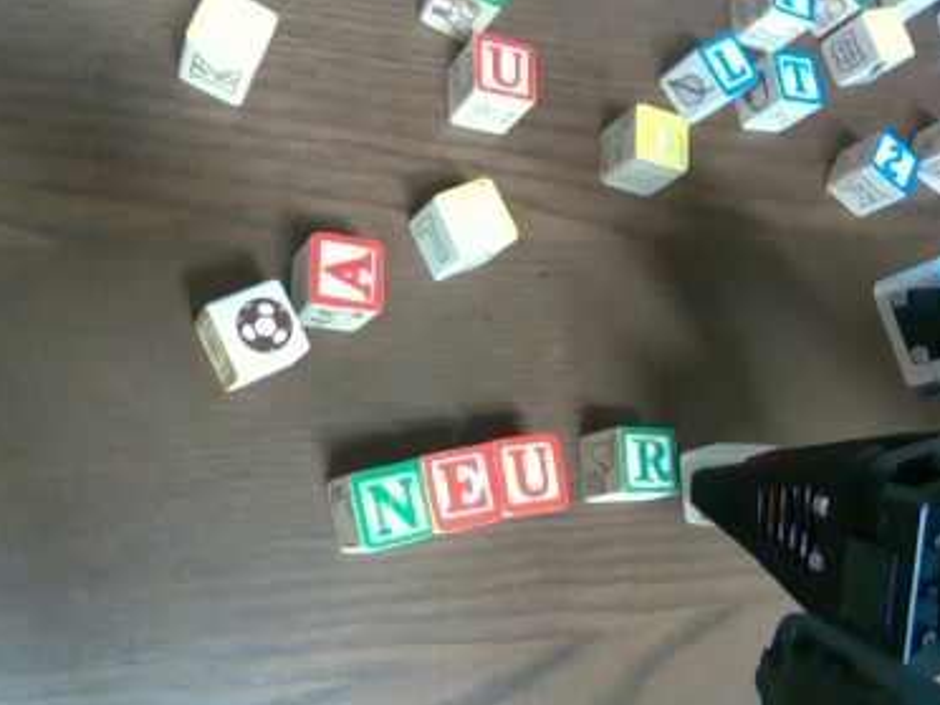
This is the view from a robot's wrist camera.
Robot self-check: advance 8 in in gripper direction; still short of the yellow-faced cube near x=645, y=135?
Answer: yes
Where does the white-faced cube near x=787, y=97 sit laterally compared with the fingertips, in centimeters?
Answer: Just about 22.3 cm right.
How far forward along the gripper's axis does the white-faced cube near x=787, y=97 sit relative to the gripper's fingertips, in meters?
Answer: 0.374 m ahead.
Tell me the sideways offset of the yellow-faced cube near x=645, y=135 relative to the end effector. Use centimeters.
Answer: It comes to 13.5 cm right.
